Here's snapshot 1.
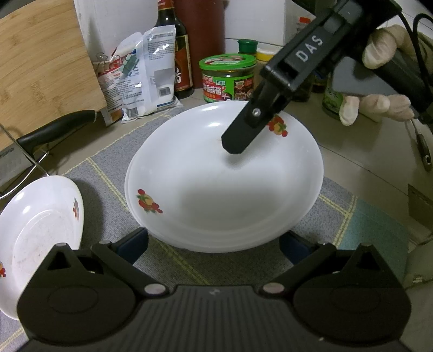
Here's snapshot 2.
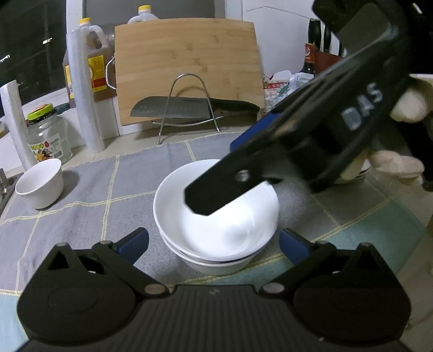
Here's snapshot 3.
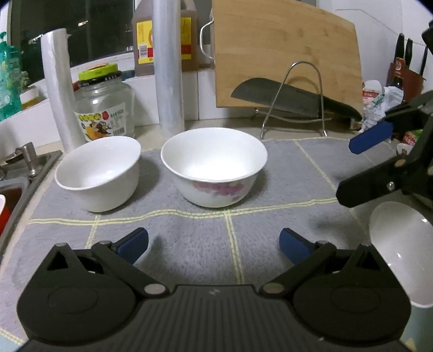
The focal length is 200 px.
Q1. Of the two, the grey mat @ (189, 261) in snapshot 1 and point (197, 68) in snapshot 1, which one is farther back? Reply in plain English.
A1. Point (197, 68) in snapshot 1.

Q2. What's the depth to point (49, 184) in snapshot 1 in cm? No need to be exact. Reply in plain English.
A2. I'd estimate 19 cm.

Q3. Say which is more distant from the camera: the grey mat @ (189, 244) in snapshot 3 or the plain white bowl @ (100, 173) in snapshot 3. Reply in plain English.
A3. The plain white bowl.

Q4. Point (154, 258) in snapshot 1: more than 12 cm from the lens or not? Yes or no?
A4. Yes.

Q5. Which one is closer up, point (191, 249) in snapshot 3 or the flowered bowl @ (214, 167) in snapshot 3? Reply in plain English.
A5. Point (191, 249) in snapshot 3 sits closer.

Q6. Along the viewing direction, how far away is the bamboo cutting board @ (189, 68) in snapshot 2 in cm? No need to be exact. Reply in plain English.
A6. The depth is 40 cm.

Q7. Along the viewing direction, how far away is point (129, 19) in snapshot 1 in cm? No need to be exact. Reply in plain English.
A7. The camera is 29 cm from point (129, 19) in snapshot 1.

